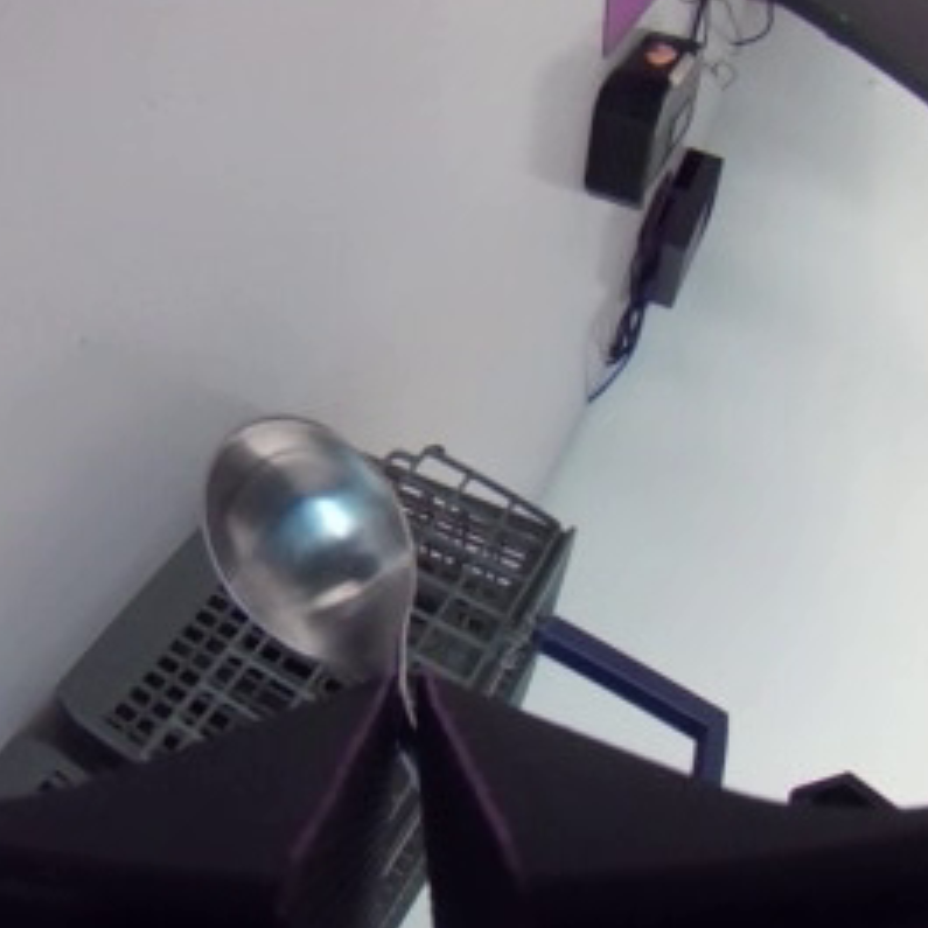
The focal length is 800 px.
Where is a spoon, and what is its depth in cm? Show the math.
Location: (302, 523)
Edge pixels: (215, 569), (414, 569)
Apparent size = 414 - 215 = 199 px
Physical size: about 2.6 cm
Distance from the camera = focal length * physical size / apparent size = 800 * 2.6 / 199 = 10.5 cm
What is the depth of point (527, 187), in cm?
47.1
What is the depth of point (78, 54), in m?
0.151
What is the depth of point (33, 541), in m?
0.204
